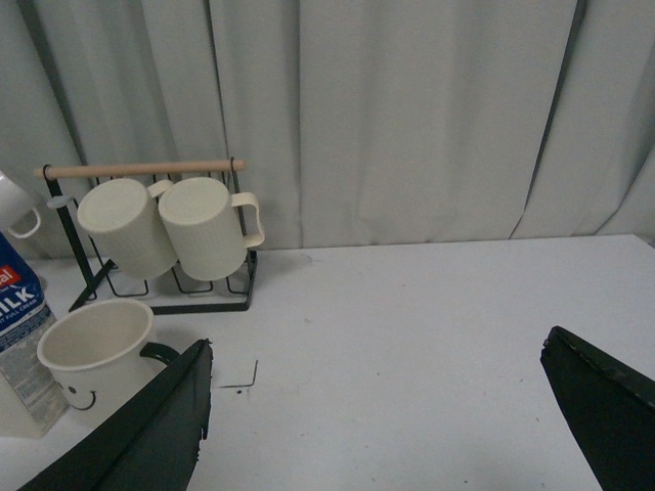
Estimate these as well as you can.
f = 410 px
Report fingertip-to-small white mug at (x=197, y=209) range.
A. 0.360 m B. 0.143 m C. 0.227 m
A
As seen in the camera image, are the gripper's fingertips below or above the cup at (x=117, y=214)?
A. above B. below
B
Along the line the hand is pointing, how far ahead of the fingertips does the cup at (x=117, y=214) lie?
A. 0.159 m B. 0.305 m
B
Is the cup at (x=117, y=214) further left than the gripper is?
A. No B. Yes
B
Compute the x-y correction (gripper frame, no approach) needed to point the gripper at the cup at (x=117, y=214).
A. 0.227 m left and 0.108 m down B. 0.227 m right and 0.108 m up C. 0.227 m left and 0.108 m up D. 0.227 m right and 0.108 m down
A
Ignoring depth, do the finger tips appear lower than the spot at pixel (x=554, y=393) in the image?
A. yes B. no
B
